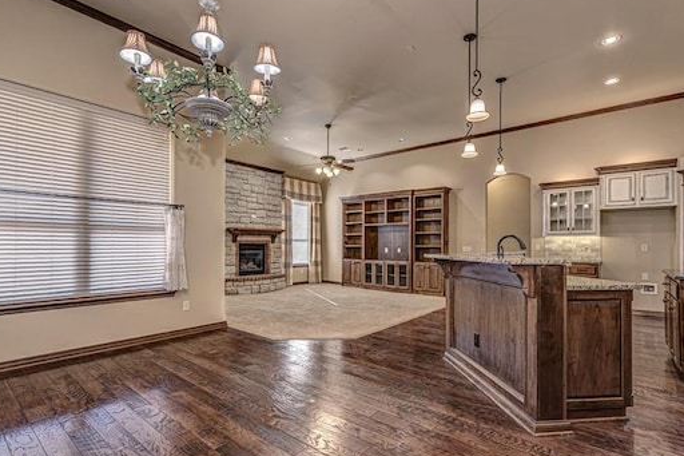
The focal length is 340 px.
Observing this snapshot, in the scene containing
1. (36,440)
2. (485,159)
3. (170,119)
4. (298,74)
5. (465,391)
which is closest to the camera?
(36,440)

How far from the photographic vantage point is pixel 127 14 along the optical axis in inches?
147

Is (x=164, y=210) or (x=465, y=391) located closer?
(x=465, y=391)

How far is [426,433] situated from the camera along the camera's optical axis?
2.11 m

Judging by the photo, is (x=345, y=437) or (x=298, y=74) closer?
(x=345, y=437)

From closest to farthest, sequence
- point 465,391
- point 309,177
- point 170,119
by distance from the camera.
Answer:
point 465,391
point 170,119
point 309,177

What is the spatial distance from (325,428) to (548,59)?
5062mm

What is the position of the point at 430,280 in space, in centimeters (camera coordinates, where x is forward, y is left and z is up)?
(795, -208, -124)

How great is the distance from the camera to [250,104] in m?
3.50

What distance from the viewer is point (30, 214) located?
3.29 metres

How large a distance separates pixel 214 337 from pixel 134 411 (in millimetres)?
1867

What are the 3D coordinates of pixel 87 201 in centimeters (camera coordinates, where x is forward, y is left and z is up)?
(365, 267, 27)

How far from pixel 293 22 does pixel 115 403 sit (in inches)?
156

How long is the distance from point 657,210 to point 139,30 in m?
7.78

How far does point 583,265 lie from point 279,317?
5200mm

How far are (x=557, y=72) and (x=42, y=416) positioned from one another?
21.8 ft

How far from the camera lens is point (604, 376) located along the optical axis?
2302mm

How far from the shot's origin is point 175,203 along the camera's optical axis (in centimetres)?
425

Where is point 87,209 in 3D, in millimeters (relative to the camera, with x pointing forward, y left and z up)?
(3652, 2676, 187)

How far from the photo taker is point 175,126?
152 inches

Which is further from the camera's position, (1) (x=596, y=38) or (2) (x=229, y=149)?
(2) (x=229, y=149)

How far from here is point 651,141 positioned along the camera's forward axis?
5.56 m

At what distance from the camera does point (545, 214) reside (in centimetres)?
635
